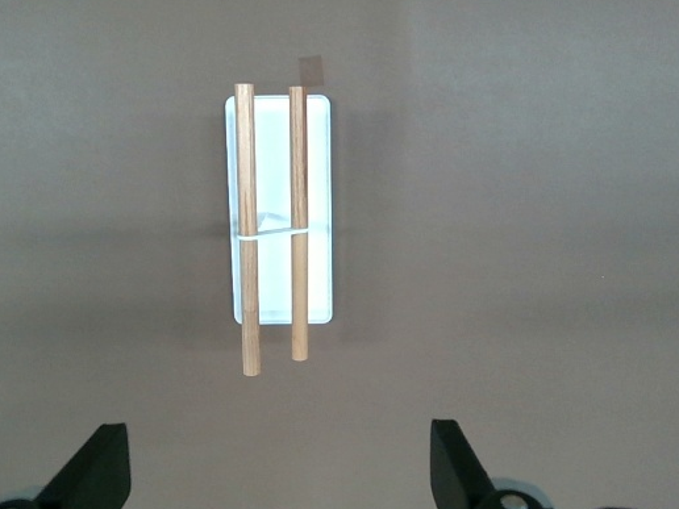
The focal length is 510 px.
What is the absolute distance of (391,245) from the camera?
1.798ft

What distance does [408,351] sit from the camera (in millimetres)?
574

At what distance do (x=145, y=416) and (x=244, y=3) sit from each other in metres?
0.457

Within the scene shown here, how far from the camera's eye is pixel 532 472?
614mm

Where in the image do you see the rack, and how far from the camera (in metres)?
[249,233], 0.390 metres

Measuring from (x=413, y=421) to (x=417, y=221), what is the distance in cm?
23.1

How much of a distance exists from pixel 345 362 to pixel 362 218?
0.161m

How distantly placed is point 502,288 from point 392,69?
261 mm

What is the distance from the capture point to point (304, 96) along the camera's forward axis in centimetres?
41.0

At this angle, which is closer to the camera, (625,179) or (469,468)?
(469,468)

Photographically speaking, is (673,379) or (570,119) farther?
(673,379)

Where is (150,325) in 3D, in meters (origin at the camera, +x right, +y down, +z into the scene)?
(-0.207, 0.078, 0.551)

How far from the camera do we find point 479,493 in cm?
11.6

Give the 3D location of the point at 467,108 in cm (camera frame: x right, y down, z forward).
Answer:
(13.1, -15.0, 52.4)

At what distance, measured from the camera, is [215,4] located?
48.9cm

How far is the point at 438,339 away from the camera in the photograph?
0.573 metres

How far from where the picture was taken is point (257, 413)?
579 millimetres

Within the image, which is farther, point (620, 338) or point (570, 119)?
point (620, 338)
